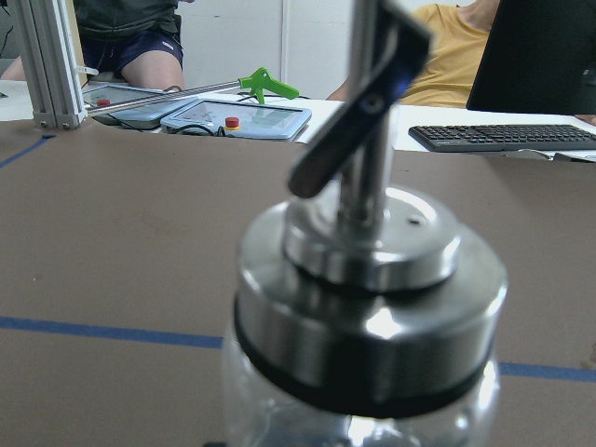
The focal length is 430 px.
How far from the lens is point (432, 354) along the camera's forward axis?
0.075 meters

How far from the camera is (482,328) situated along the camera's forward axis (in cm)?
8.0

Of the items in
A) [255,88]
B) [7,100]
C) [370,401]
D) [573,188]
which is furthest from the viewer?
[7,100]

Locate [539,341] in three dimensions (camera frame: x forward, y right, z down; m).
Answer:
(0.297, 0.166, 0.083)

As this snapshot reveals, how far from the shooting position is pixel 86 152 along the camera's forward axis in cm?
56.3

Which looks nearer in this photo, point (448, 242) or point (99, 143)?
point (448, 242)

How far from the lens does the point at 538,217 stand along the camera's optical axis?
0.460 metres

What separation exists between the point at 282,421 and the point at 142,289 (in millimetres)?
249

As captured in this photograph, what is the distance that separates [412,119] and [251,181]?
29.03 inches

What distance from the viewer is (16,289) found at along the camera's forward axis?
1.052ft

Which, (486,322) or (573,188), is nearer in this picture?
(486,322)

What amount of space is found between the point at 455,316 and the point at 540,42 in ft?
2.334

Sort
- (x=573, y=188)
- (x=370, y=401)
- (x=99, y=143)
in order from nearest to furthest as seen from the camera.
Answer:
(x=370, y=401) < (x=573, y=188) < (x=99, y=143)

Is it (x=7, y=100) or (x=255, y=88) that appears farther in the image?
(x=7, y=100)

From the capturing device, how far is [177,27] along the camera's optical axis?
164.9 cm

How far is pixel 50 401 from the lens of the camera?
0.239 metres

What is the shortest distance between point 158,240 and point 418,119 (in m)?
0.902

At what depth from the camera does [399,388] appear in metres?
0.076

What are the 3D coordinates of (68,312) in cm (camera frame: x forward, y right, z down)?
(30.1, -16.2, 6.3)

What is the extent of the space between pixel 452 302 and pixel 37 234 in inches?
15.95

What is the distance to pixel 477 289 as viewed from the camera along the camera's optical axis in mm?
83

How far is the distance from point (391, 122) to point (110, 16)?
1691 mm

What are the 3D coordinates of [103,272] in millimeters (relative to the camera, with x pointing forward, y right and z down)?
(342, -155, 40)
